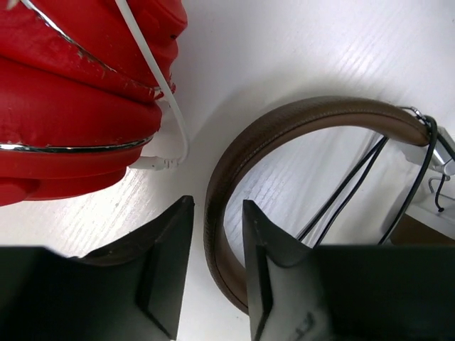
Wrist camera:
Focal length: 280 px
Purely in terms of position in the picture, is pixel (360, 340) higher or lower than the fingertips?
In the picture, pixel (360, 340) appears lower than the fingertips.
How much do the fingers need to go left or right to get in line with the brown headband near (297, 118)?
Maybe 40 millimeters to the right.
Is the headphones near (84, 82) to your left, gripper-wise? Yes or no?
Yes
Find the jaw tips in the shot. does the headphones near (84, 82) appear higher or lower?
In the shot, the headphones near (84, 82) appears higher than the jaw tips.
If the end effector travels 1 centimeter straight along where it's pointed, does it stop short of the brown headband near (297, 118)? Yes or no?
Yes
